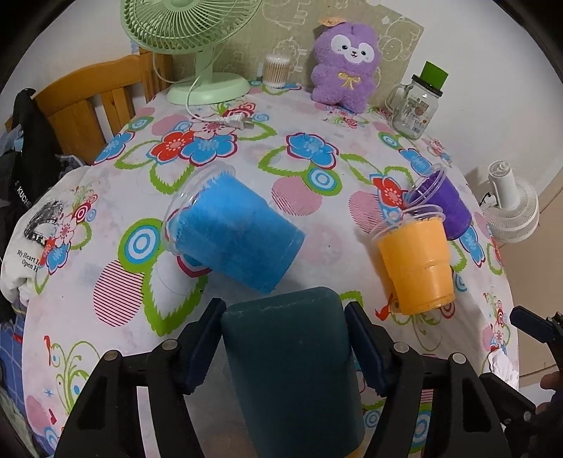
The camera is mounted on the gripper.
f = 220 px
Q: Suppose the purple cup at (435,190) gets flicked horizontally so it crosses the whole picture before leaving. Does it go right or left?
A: Left
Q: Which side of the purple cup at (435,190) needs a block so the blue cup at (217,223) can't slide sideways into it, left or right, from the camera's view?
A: Left
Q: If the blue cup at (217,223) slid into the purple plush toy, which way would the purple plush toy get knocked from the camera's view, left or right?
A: Right
